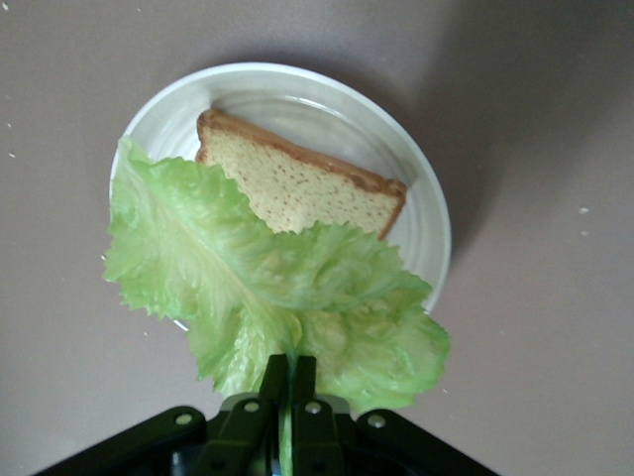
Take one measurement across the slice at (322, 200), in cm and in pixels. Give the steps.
Real span ≈ 11.4 cm
Opposite edges: (198, 151), (391, 227)
Span in the image = √((391 − 198)² + (227 − 151)²) = 207 px
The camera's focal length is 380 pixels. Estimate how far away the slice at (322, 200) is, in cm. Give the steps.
Depth = focal length × real span / span in the image = 380 × 11.4 / 207 = 20.9 cm
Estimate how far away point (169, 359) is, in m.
0.343
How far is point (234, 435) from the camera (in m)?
0.101
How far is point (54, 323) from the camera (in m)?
0.350
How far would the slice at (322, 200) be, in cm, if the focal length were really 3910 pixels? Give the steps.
Depth = focal length × real span / span in the image = 3910 × 11.4 / 207 = 215.3 cm
